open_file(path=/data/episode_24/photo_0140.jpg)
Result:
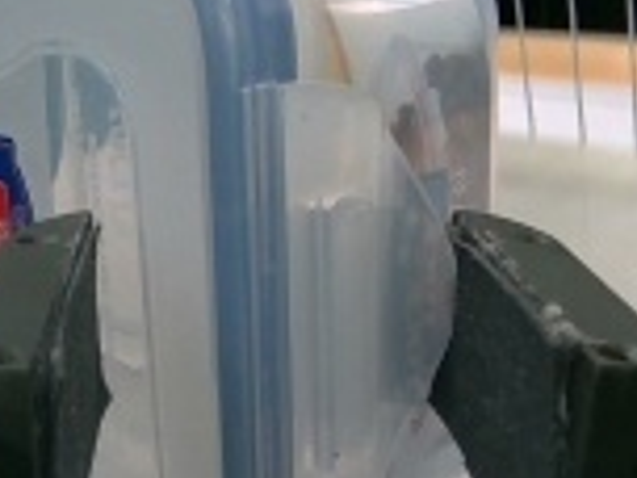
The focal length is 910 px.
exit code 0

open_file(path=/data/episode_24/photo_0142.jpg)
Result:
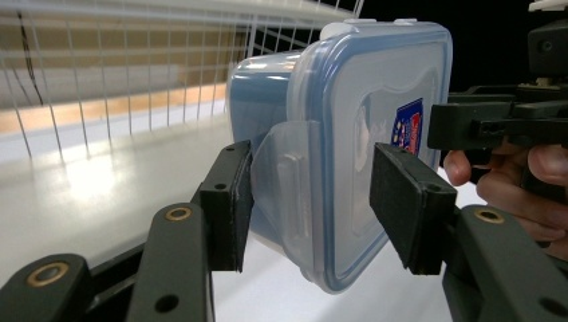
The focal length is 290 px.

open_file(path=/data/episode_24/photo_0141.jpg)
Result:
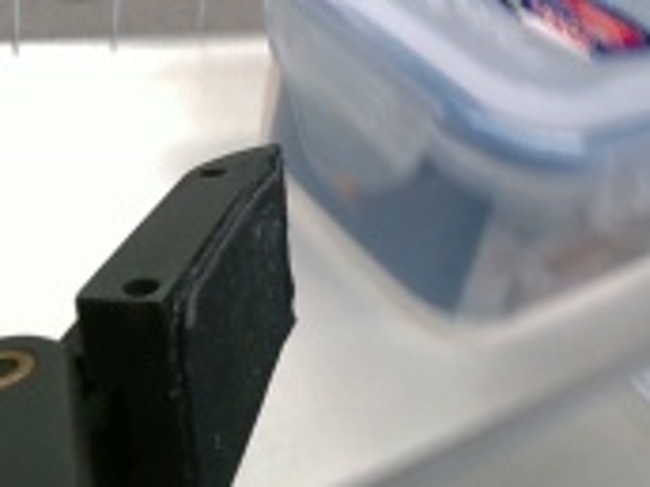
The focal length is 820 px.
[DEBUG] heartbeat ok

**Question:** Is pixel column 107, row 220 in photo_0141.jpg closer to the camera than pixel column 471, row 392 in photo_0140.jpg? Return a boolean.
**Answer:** false

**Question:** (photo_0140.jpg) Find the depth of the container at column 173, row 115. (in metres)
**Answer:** 0.090 metres

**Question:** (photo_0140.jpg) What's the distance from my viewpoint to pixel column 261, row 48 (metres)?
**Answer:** 0.084 metres

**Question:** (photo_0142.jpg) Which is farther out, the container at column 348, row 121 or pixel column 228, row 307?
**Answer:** pixel column 228, row 307

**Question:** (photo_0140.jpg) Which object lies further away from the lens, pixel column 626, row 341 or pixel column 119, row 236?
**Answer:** pixel column 119, row 236

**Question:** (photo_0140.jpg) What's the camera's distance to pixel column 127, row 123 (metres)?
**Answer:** 0.096 metres

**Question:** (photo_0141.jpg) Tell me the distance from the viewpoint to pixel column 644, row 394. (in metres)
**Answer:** 0.455 metres

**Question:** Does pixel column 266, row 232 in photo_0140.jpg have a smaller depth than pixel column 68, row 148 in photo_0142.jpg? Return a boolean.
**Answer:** true

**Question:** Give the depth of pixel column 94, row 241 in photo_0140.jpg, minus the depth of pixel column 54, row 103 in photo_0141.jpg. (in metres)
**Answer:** -0.129 metres

